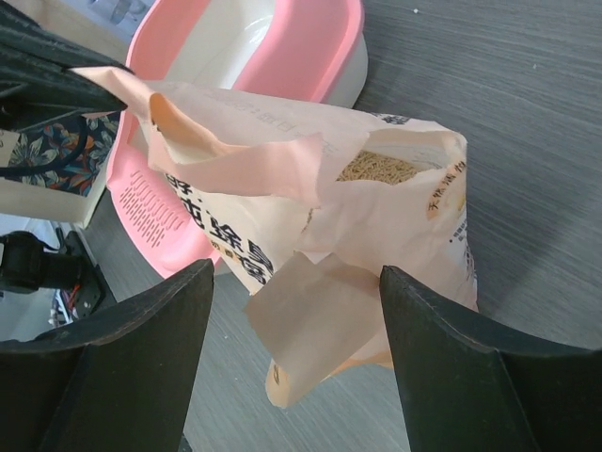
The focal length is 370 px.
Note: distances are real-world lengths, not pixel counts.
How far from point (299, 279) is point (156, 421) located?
6.3 centimetres

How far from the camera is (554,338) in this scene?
0.27 m

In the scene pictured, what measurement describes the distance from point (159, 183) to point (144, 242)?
0.08m

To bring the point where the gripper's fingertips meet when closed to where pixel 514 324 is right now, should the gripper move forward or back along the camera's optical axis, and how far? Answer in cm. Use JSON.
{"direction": "forward", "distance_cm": 13.1}

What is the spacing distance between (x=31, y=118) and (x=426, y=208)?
0.644 feet

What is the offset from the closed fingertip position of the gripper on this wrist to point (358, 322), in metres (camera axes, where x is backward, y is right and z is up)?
(0.001, 0.026, -0.021)

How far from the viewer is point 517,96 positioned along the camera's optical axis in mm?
316

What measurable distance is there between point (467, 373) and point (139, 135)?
20.04 inches

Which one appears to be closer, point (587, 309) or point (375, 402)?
point (587, 309)

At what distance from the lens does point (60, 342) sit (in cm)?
6.8

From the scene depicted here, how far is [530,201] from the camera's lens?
0.29m

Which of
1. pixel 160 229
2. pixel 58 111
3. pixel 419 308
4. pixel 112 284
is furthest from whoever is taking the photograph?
pixel 112 284

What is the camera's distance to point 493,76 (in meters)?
0.33

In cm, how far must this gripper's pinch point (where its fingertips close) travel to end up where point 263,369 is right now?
29.1

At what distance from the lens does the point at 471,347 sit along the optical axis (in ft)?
0.23

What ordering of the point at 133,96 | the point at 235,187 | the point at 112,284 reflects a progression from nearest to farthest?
1. the point at 235,187
2. the point at 133,96
3. the point at 112,284

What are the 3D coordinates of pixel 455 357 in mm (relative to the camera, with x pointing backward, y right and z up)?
(-77, 32, -28)

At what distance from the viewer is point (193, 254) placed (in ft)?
1.20

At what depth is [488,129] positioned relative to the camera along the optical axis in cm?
32.4

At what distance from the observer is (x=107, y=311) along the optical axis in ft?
0.30

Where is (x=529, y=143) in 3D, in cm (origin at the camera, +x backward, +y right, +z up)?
(-30.3, 18.9, 6.8)

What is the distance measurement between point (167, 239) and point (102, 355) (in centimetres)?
34.9

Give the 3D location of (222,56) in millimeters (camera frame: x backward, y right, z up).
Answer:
(-534, -116, 247)

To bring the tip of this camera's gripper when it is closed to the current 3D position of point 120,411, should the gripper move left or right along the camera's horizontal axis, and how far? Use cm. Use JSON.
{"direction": "left", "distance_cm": 3.4}

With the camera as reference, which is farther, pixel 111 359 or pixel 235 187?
pixel 235 187

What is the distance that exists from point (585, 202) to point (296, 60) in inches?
10.00

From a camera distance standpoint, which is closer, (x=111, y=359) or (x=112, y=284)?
(x=111, y=359)
